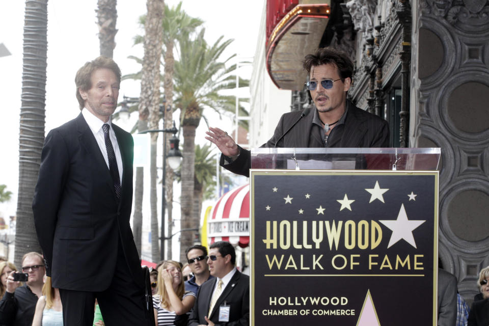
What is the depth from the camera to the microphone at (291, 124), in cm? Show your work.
Edges: (311, 108), (275, 147)
Real size across the line of sight ≈ 33.1 cm
Size in the image = √((311 - 275)² + (147 - 108)²) = 53 px
Focal length ≈ 670 px
Depth = focal length × real size / size in the image = 670 × 33.1 / 53 = 418.4 cm
